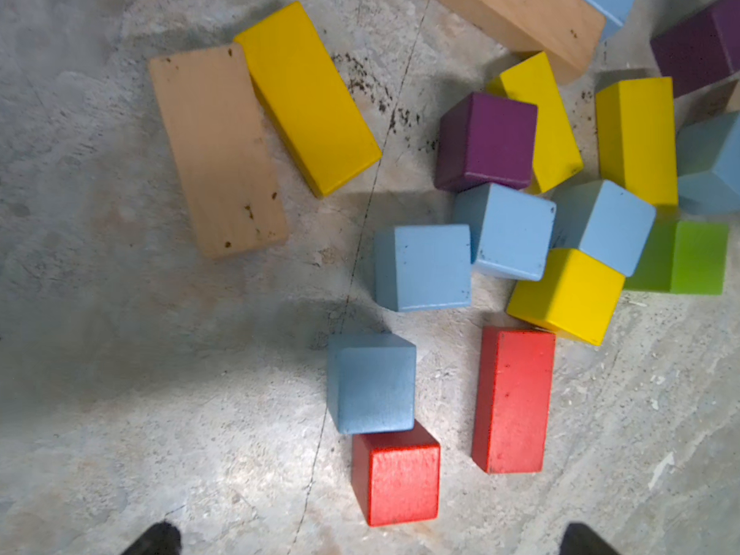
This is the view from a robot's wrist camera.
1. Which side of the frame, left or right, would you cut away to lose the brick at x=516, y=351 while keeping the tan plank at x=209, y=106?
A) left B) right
B) right
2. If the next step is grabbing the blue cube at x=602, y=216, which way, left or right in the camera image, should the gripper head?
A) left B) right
B) right
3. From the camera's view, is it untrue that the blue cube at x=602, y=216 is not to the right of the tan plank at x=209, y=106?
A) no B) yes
B) yes
